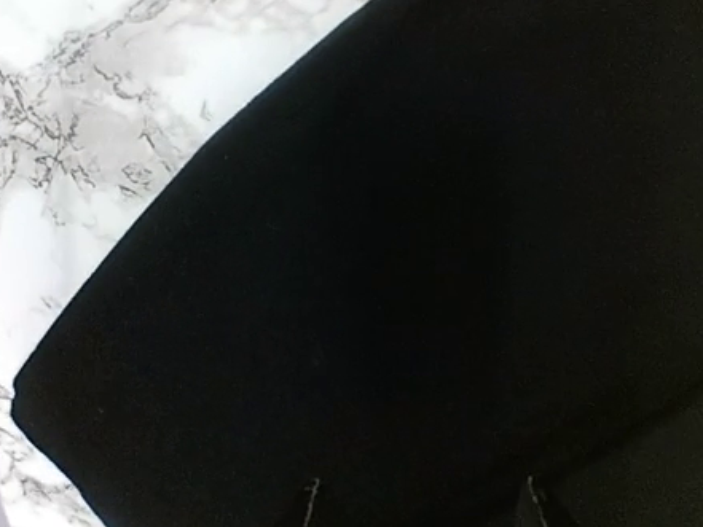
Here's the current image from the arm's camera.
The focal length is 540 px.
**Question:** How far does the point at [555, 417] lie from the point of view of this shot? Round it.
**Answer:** 13 cm, roughly.

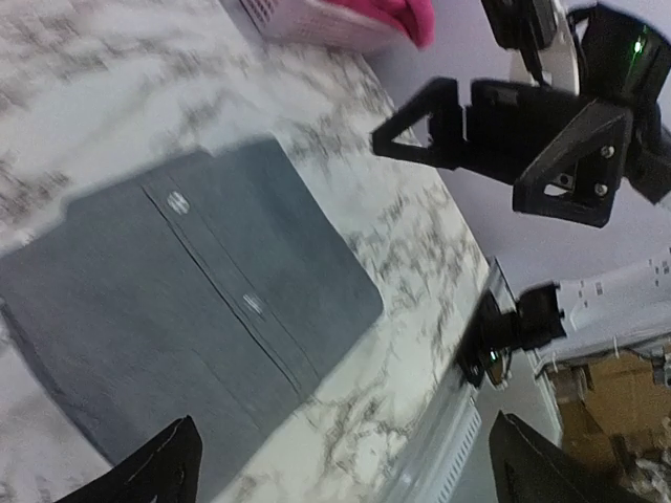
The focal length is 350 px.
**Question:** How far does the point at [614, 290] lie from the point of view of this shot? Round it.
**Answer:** 39 cm, roughly.

